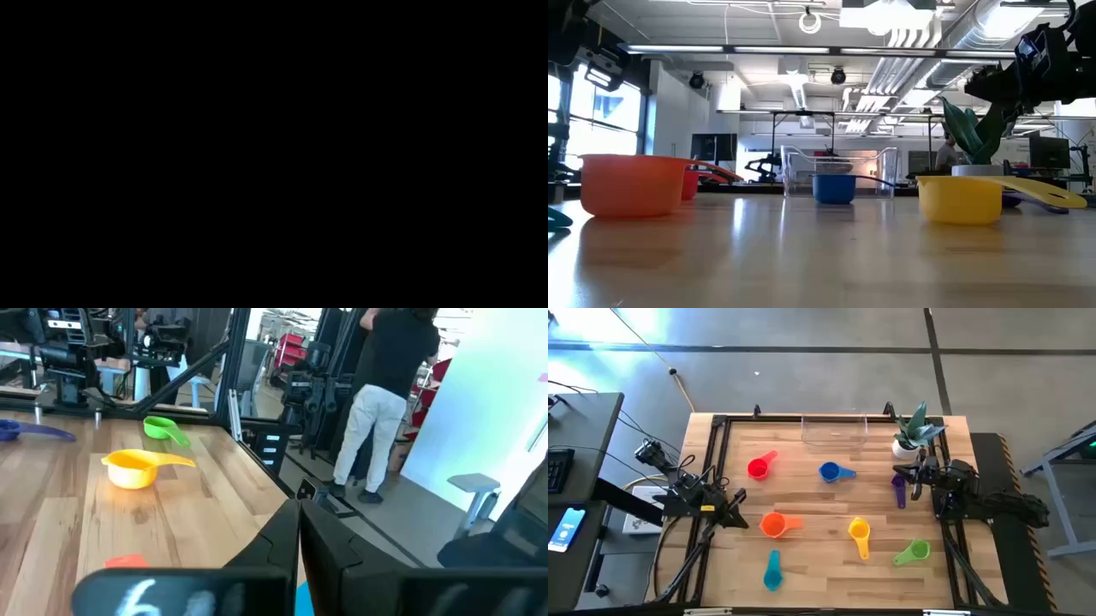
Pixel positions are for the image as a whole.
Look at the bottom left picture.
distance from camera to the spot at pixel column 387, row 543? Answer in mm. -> 2195
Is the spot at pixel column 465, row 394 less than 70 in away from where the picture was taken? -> no
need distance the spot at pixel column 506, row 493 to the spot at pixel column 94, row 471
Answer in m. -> 3.400
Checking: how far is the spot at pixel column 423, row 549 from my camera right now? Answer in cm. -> 225.8
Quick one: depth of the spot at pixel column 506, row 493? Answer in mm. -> 2680
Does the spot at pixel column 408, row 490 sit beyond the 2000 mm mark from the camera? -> yes
